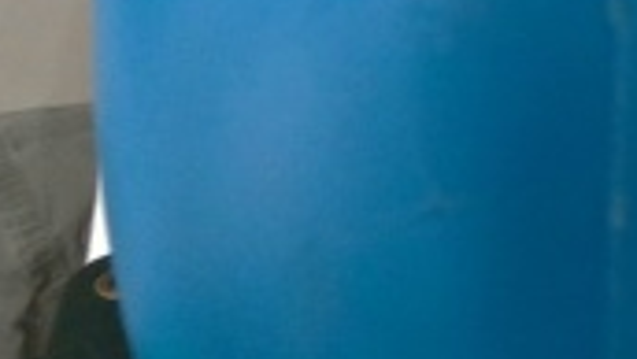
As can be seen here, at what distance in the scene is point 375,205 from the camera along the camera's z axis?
5.0cm

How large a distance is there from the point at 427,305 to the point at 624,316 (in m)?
0.012

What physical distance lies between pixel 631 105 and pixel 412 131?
13 millimetres

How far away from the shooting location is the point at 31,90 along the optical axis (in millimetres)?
1204

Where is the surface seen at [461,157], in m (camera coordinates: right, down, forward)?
(0.009, -0.001, 0.047)

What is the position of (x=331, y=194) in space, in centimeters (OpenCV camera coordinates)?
(0.1, 0.1, 5.1)

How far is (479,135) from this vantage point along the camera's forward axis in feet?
0.152

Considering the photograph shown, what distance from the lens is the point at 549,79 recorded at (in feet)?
0.146

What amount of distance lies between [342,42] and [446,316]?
18 mm

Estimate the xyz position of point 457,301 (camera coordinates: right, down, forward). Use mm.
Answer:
(9, 7, 49)

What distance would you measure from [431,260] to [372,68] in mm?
12

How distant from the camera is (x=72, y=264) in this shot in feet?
1.363

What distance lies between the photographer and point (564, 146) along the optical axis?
4.5 cm

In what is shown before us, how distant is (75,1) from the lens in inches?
49.36

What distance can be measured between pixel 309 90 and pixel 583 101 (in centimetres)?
1.6

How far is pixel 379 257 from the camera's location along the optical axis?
5.0cm

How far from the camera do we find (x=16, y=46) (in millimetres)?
1246
